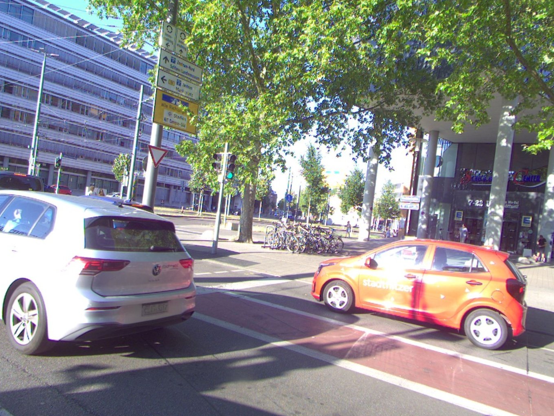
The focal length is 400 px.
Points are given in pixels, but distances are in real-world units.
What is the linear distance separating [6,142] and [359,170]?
46.7 m

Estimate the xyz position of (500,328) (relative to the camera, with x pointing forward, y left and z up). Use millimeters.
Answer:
(5890, -3300, -1713)

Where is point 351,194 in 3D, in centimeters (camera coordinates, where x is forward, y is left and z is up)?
(4525, -836, 141)

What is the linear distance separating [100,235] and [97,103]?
6825cm

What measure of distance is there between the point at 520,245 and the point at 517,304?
93.3ft

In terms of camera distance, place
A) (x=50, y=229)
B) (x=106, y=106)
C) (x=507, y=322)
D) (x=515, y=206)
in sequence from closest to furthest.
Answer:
1. (x=50, y=229)
2. (x=507, y=322)
3. (x=515, y=206)
4. (x=106, y=106)

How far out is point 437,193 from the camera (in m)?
39.2

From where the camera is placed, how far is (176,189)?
75310 millimetres

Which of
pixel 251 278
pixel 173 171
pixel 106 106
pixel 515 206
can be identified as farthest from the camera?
pixel 173 171

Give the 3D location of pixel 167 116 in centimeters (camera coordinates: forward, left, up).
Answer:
(1482, 404, 322)

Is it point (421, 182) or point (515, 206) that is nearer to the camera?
point (515, 206)

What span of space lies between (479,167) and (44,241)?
4224 cm

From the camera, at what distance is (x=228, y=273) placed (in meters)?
10.3

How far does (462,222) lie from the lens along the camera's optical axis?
114 ft

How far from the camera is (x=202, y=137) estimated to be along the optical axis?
16.6 m

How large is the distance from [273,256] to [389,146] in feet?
31.4

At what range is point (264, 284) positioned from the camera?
30.2 ft

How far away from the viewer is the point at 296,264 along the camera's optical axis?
12764mm

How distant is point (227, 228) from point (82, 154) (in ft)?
149

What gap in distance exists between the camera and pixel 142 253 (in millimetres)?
3684

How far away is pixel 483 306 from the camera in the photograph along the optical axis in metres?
6.02

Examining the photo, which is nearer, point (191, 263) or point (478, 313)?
point (191, 263)

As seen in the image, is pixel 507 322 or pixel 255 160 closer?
pixel 507 322
